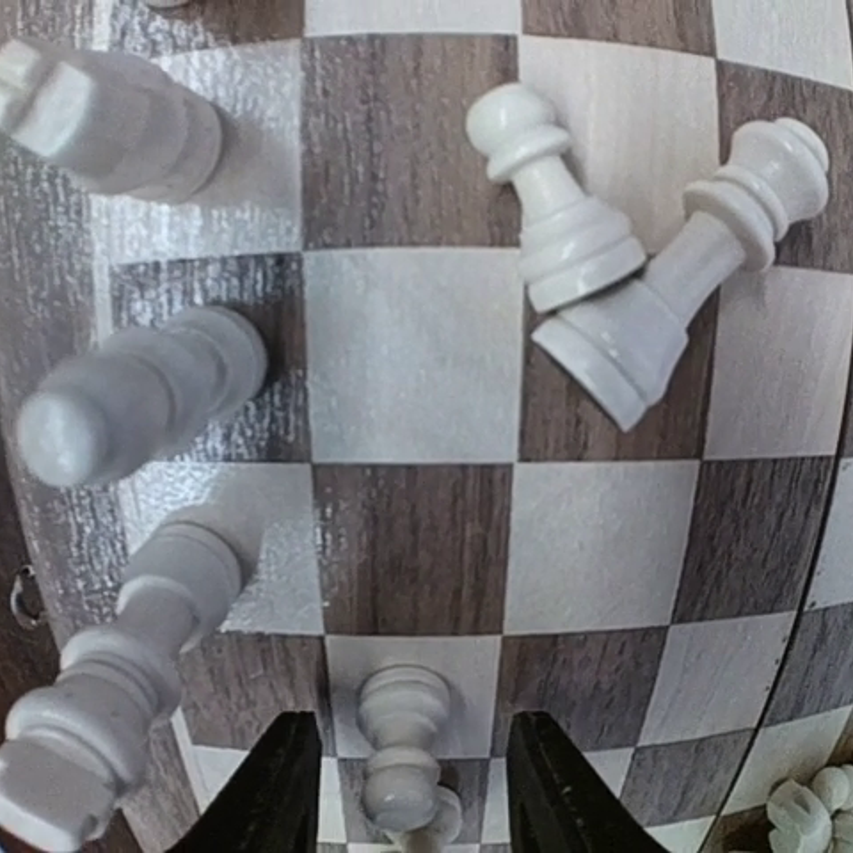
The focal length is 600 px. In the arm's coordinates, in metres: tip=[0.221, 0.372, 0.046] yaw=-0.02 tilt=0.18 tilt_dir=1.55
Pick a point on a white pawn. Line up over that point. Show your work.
White pawn: at (581, 247)
Going straight down, the gripper lands at: (412, 744)
Offset right in the image ≈ 0.021 m
Offset up in the image ≈ 0.078 m
Image right, in the arm's axes = (cos(yaw), sin(yaw)) = (cos(-0.02), sin(-0.02)) = (1.000, -0.020)
Image up, in the arm's axes = (-sin(yaw), cos(yaw)) = (0.020, 1.000)
Move = offset right × image right + offset up × image up = 0.021 × (1.000, -0.020) + 0.078 × (0.020, 1.000) = (0.023, 0.078) m
New position = tip + move = (0.221, 0.372) + (0.023, 0.078) = (0.244, 0.450) m
Length of the move = √(0.023² + 0.078²) = 0.081 m
Lined up before the move (within 0.02 m)? 0.081 ≥ 0.02, so no
